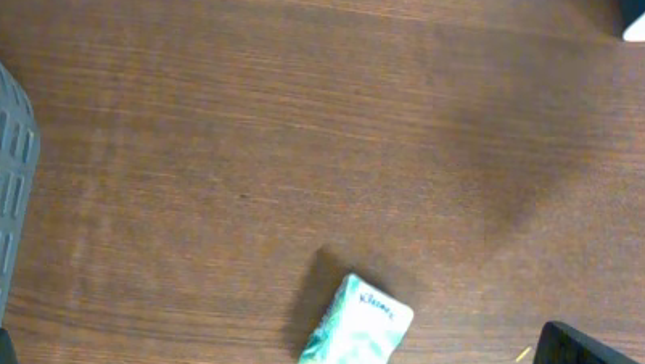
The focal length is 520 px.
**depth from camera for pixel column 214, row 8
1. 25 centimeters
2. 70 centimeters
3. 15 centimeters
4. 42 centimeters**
4

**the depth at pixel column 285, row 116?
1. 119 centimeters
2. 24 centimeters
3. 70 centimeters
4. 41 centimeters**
4

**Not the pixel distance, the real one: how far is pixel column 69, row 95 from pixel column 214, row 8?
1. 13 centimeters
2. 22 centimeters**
1

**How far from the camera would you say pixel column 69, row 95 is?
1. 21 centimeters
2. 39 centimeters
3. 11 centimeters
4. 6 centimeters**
2

